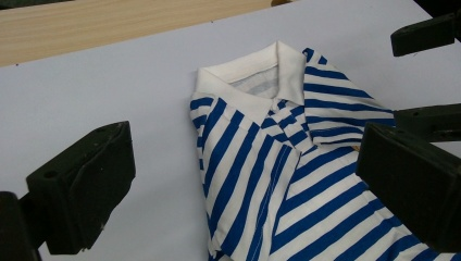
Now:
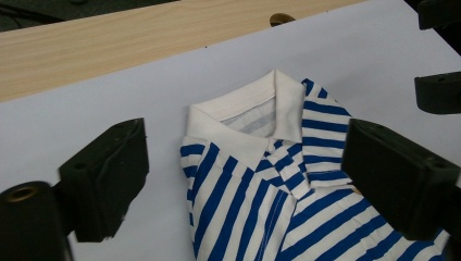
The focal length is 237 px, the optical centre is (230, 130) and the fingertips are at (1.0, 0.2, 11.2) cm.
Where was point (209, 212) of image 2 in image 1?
[218, 156]
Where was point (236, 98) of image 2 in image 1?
[242, 64]
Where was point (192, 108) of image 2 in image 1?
[202, 70]
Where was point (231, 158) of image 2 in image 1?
[237, 112]
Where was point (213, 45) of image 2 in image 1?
[219, 20]
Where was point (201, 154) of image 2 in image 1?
[210, 106]
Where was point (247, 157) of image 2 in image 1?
[252, 114]
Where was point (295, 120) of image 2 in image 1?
[297, 85]
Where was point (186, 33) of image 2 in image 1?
[193, 11]
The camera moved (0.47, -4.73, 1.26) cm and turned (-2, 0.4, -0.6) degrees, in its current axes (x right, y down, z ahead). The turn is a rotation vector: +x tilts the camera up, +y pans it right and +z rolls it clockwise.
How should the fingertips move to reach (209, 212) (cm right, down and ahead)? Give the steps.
Match in image 1: (218, 156)
Lens distortion: small
Without the rotation = (218, 156) rotated by (2, -0.4, 0.6) degrees = (216, 148)
Parallax in y = 148 − 212 = -64 px
Pixels from centre = 148 − 130 = 18 px
Depth = (focal length × move down − pixels from centre × move ahead) / parallax = (237 × (-4.73) − 18 × 1.26) / (-64) = (-1121.01 − 22.68) / (-64) = -1143.69 / (-64) = 17.9 cm
Right of the camera = (x − centre x) × depth / focal length = (209 − 230) × 17.9 / 237 = -1.6 cm
Down from the camera = (y − centre y) × depth / focal length = (212 − 130) × 17.9 / 237 = 6.2 cm
Offset = (right, down, depth) − fingertips = (-1.6, 6.2, 17.9) − (1.0, 0.2, 11.2) = (-2.6, 6.0, 6.7) cm
Between the fingers? no
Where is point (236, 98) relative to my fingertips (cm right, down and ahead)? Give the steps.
Match in image 1: (242, 64)
Lens distortion: small
Without the rotation = (242, 64) rotated by (2, -0.4, 0.6) degrees = (241, 55)
Parallax in y = 55 − 98 = -43 px
Pixels from centre = 55 − 130 = -75 px
Depth = (focal length × move down − pixels from centre × move ahead) / parallax = (237 × (-4.73) − (-75) × 1.26) / (-43) = (-1121.01 − (-94.5)) / (-43) = -1026.51 / (-43) = 23.9 cm
Right of the camera = (x − centre x) × depth / focal length = (236 − 230) × 23.9 / 237 = 0.6 cm
Down from the camera = (y − centre y) × depth / focal length = (98 − 130) × 23.9 / 237 = -3.2 cm
Offset = (right, down, depth) − fingertips = (0.6, -3.2, 23.9) − (1.0, 0.2, 11.2) = (-0.4, -3.4, 12.7) cm
Between the fingers? no
